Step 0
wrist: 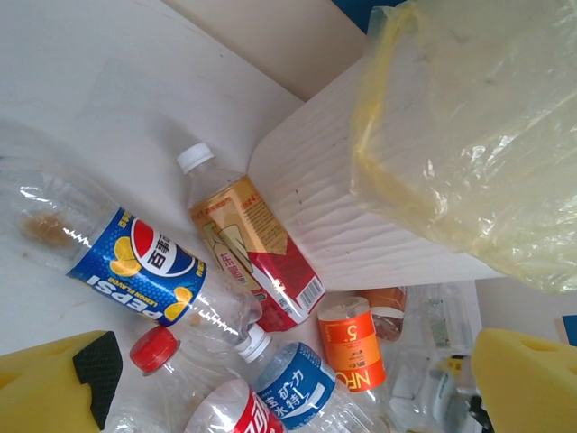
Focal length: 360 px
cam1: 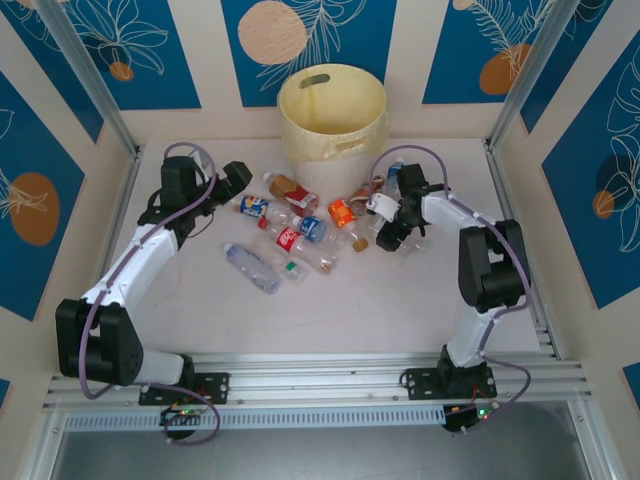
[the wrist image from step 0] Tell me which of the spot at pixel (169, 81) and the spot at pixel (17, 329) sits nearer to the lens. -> The spot at pixel (17, 329)
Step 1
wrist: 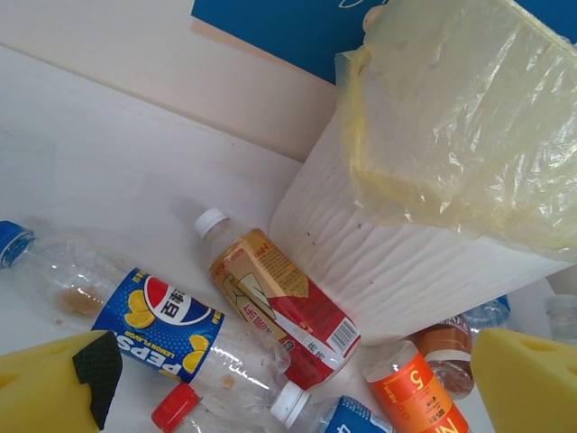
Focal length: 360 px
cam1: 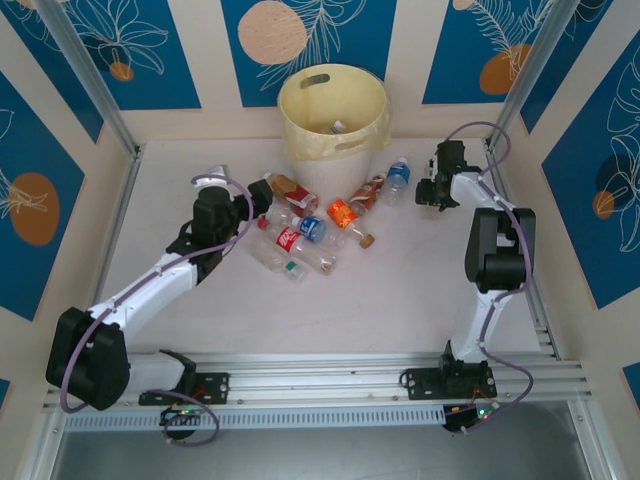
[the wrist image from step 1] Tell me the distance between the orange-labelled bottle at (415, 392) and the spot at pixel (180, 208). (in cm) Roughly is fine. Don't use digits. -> Twenty-nine centimetres
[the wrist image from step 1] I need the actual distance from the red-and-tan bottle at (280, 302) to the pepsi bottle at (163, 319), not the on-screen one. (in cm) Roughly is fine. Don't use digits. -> Nine centimetres
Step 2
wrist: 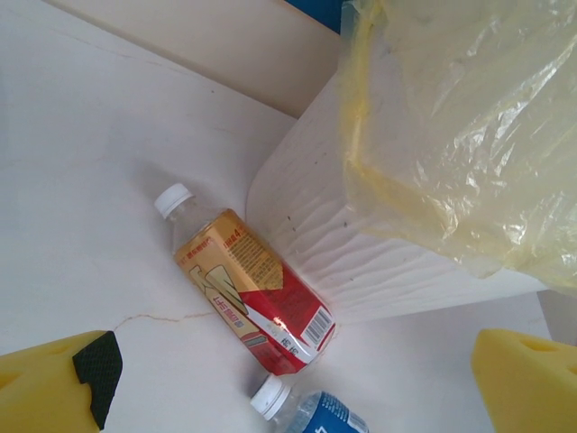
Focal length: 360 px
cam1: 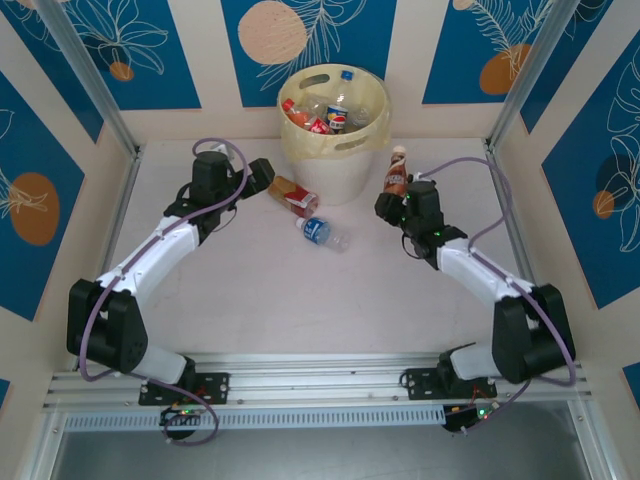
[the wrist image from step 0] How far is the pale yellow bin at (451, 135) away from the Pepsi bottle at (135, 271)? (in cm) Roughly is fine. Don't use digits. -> Twenty-one centimetres
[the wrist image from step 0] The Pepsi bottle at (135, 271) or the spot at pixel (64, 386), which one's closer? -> The spot at pixel (64, 386)
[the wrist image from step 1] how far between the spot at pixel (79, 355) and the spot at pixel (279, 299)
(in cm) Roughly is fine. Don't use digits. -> Twenty-two centimetres
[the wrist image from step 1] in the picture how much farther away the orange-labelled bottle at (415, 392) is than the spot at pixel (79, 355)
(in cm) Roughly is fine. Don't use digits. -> Twenty-three centimetres
